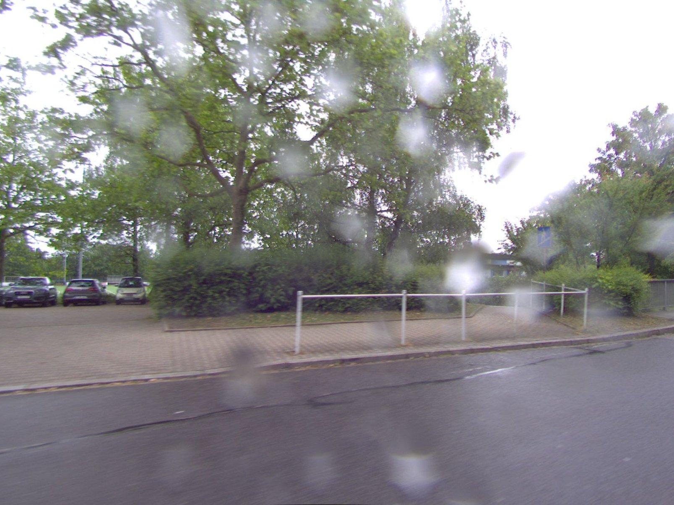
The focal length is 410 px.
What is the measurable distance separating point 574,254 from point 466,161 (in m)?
6.53

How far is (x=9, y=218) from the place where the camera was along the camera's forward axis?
20.7 metres

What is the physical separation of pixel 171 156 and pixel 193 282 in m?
5.84

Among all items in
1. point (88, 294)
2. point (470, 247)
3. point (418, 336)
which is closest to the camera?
point (418, 336)

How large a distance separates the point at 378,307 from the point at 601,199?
7396mm

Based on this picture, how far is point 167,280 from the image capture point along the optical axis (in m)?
10.2

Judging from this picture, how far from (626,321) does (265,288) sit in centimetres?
944

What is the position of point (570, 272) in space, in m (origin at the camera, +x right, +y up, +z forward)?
(6.69, -0.54, 12.08)

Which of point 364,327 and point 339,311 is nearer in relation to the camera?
point 364,327

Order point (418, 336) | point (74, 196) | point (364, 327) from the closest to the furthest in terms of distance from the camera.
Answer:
point (418, 336) < point (364, 327) < point (74, 196)

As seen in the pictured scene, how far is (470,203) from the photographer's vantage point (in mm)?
18650

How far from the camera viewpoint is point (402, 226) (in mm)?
18119

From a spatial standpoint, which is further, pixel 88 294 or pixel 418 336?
pixel 88 294

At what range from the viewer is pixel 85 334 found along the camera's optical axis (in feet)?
27.7

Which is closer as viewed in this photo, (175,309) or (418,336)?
(418,336)

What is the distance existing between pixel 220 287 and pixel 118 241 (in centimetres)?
1995

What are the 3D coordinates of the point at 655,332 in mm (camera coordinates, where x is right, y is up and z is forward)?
(7489, -1808, 9971)

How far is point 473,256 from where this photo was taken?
128ft

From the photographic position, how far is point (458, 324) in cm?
1011

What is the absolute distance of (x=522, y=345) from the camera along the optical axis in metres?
8.37

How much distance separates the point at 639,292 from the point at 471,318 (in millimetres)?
6569

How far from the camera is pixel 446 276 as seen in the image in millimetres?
12846

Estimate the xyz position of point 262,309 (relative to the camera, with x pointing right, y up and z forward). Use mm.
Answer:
(-2104, -1526, 11583)
